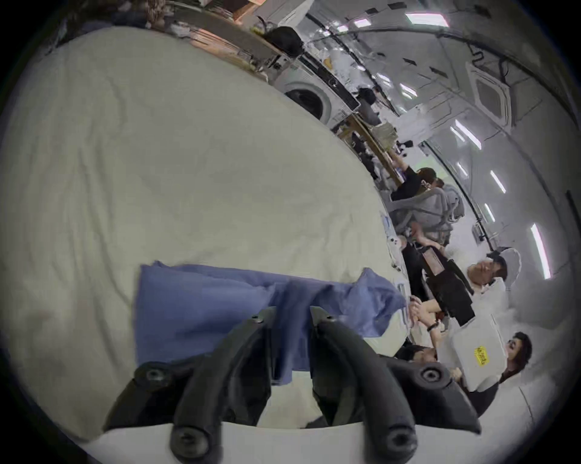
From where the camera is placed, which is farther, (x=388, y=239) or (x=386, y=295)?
(x=388, y=239)

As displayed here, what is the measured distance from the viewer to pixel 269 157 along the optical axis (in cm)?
32.5

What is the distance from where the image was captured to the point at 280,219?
27.3 centimetres

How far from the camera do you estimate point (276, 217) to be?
268 millimetres

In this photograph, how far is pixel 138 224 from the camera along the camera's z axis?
12.6 cm

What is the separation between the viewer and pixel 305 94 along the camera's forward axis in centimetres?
96.6

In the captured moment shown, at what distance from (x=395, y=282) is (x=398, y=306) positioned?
0.326 m

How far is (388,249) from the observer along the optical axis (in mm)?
653

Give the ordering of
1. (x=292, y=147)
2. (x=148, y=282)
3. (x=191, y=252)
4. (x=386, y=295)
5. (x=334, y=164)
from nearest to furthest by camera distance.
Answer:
(x=148, y=282), (x=191, y=252), (x=386, y=295), (x=292, y=147), (x=334, y=164)

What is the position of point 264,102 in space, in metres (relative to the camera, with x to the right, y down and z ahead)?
(-0.087, -0.428, 0.457)

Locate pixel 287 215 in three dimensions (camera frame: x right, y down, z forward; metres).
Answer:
(-0.006, -0.028, 0.287)

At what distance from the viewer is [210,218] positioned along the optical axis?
0.188 meters

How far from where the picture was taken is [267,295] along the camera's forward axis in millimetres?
176

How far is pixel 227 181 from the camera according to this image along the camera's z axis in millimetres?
228

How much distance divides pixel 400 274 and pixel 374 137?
1.204 meters

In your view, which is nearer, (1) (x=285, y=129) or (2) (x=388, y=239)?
(1) (x=285, y=129)

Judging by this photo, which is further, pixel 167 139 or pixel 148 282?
pixel 167 139

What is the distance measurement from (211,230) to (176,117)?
0.206m

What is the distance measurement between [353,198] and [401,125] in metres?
6.541

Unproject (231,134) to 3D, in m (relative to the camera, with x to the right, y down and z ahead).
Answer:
(-0.109, -0.182, 0.275)

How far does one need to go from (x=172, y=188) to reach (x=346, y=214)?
0.419m

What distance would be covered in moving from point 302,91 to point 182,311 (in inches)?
53.36

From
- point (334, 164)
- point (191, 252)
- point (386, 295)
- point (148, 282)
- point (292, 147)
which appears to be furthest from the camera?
point (334, 164)
